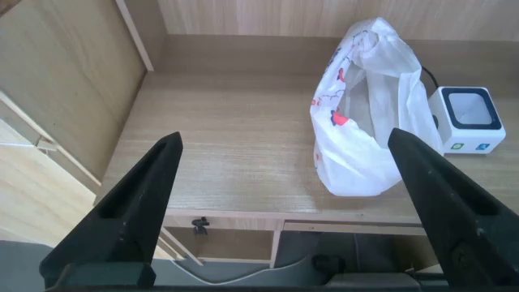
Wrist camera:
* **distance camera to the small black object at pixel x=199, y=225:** 49.1 centimetres
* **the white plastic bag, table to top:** 13.3 centimetres
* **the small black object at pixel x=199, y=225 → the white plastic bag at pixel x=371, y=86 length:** 44.3 centimetres
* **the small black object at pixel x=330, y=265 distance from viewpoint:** 105.5 centimetres
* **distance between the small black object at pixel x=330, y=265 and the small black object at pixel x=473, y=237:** 108.7 centimetres
